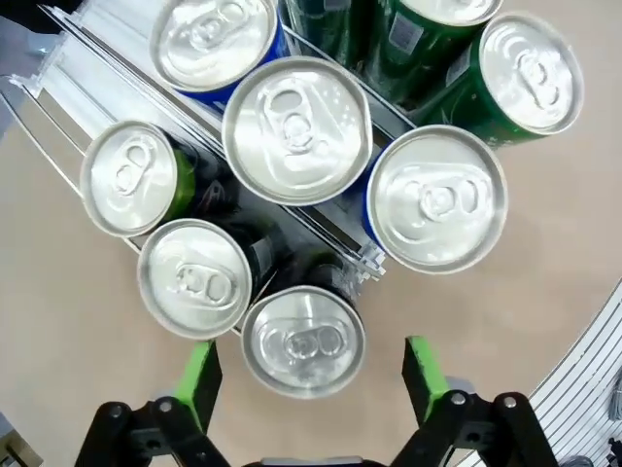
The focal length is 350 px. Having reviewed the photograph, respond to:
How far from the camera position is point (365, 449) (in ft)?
0.935

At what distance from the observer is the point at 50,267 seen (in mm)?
280

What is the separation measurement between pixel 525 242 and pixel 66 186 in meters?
0.413

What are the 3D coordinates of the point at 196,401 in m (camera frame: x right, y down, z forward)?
(-0.039, 0.056, 0.105)

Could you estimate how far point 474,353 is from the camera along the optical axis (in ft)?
0.882

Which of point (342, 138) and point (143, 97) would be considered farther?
point (143, 97)

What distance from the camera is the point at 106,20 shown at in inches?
9.57

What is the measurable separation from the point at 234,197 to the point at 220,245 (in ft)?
0.406

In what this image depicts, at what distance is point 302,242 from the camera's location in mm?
258

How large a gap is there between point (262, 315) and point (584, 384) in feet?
1.174

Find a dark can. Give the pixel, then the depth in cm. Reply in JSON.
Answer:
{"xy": [303, 341], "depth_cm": 14.2}

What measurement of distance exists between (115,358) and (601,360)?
499 millimetres

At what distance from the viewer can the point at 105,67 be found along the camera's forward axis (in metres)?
0.249

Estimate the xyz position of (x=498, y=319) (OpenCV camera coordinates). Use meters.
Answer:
(0.160, 0.071, 0.264)

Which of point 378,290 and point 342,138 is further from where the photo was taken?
point 378,290

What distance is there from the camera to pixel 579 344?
0.856 feet

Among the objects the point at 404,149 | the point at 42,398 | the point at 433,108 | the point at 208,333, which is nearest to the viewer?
the point at 404,149

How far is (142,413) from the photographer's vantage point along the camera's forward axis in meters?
0.091
